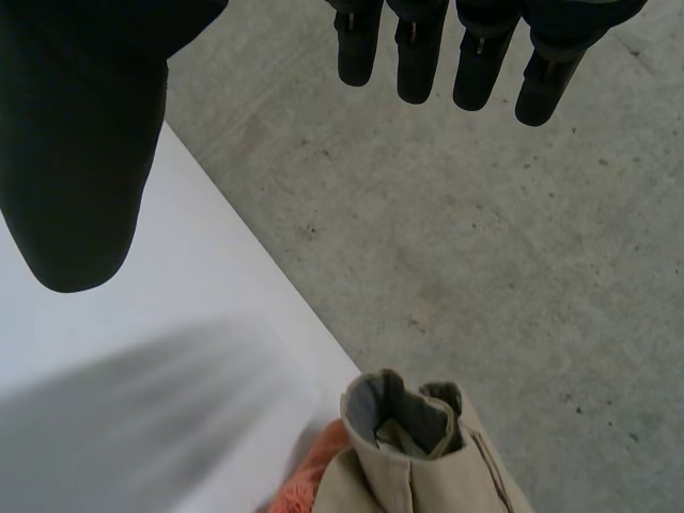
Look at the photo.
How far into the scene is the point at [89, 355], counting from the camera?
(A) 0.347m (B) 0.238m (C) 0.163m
B
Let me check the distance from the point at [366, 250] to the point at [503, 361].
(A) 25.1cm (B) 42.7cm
A
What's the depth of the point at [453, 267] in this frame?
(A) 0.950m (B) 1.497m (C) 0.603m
C
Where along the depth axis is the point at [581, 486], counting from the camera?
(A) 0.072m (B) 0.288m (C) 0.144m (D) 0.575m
D
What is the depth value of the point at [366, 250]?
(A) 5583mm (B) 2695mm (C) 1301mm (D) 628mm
D
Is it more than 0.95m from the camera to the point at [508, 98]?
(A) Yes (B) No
B
